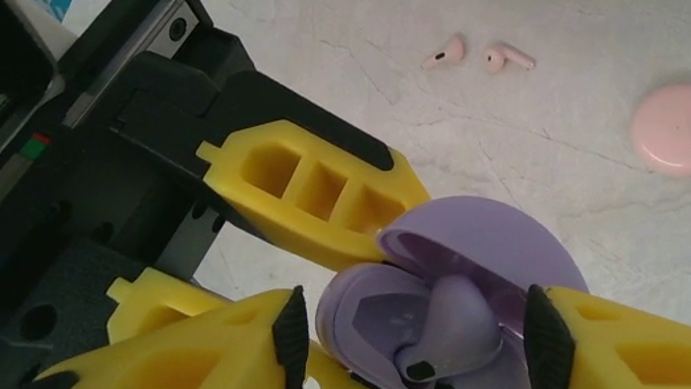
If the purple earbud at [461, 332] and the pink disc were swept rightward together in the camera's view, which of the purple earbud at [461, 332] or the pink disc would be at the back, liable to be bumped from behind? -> The purple earbud
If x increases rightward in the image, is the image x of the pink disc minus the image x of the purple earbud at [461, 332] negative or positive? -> Positive
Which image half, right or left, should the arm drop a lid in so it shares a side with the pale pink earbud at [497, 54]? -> Right
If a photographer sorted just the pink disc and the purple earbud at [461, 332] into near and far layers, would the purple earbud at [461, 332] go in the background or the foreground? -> The foreground
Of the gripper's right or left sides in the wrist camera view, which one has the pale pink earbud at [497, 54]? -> Right
